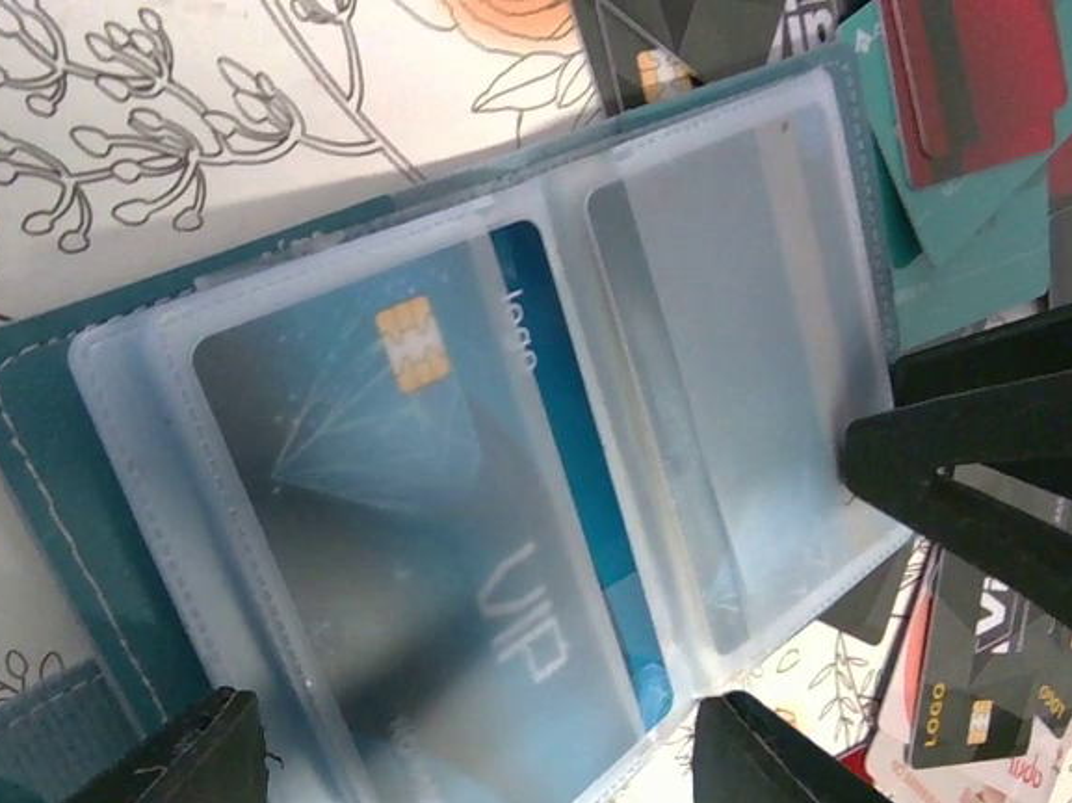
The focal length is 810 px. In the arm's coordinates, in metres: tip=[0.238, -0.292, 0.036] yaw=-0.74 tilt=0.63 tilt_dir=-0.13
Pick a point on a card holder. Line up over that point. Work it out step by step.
Card holder: at (729, 352)
Going straight down, the gripper lands at: (425, 691)
Offset right in the picture ≈ 0.059 m
Offset up in the picture ≈ 0.045 m
Picture right, in the arm's axes = (cos(yaw), sin(yaw)) = (cos(-0.74), sin(-0.74)) = (0.738, -0.674)
Picture up, in the arm's axes = (-sin(yaw), cos(yaw)) = (0.674, 0.738)
Move = offset right × picture right + offset up × picture up = 0.059 × (0.738, -0.674) + 0.045 × (0.674, 0.738) = (0.074, -0.007) m
Target = tip + move = (0.238, -0.292) + (0.074, -0.007) = (0.312, -0.299) m
Distance to move = √(0.074² + (-0.007)²) = 0.074 m
Lined up before the move (within 0.02 m)? 0.074 ≥ 0.02, so no
